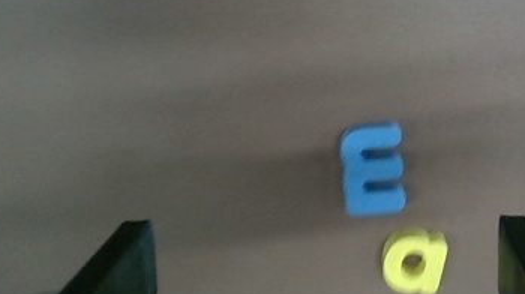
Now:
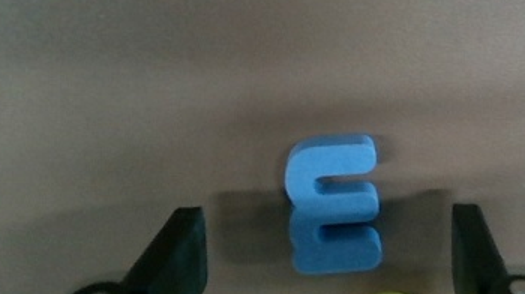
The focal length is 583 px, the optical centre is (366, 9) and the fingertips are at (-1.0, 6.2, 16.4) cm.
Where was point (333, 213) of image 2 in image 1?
[372, 175]
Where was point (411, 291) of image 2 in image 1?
[427, 226]
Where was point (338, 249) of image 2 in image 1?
[376, 197]
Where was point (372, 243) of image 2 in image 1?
[400, 193]
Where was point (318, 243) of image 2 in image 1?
[363, 193]
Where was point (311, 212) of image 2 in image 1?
[357, 173]
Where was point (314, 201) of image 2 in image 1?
[359, 165]
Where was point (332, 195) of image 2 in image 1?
[372, 162]
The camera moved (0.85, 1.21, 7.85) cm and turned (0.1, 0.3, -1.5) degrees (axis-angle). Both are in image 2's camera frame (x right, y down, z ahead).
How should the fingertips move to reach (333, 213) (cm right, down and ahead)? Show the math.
Same point in image 1: (372, 175)
Lens distortion: small
Corrected for the turn = (372, 175) rotated by (-0.1, -0.3, 1.5) degrees = (365, 176)
Parallax in y = 176 − 213 = -37 px
Pixels from centre = 176 − 9 = 167 px
Depth = (focal length × move down − pixels from centre × move ahead) ÷ parallax = (583 × 1.21 − 167 × 7.85) ÷ (-37) = (705.43 − 1310.95) ÷ (-37) = -605.52 ÷ (-37) = 16.4 cm
Right of the camera = (x − centre x) × depth ÷ focal length = (333 − 366) × 16.4 ÷ 583 = -0.9 cm
Down from the camera = (y − centre y) × depth ÷ focal length = (213 − 9) × 16.4 ÷ 583 = 5.7 cm
From the fingertips = (right, down, depth) − fingertips = (-0.9, 5.7, 16.4) − (-1.0, 6.2, 16.4) = (0.1, -0.5, 0.0) cm
Between the fingers? yes
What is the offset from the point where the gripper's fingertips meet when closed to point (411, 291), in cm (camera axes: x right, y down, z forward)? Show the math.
Same point in image 1: (427, 226)
Lens distortion: small
Corrected for the turn = (427, 226) rotated by (-0.1, -0.3, 1.5) degrees = (418, 229)
Parallax in y = 229 − 291 = -62 px
Pixels from centre = 229 − 9 = 220 px
Depth = (focal length × move down − pixels from centre × move ahead) ÷ parallax = (583 × 1.21 − 220 × 7.85) ÷ (-62) = (705.43 − 1727) ÷ (-62) = -1021.57 ÷ (-62) = 16.5 cm
Right of the camera = (x − centre x) × depth ÷ focal length = (411 − 366) × 16.5 ÷ 583 = 1.3 cm
Down from the camera = (y − centre y) × depth ÷ focal length = (291 − 9) × 16.5 ÷ 583 = 8.0 cm
From the fingertips = (right, down, depth) − fingertips = (1.3, 8.0, 16.5) − (-1.0, 6.2, 16.4) = (2.3, 1.8, 0.1) cm
Between the fingers? no
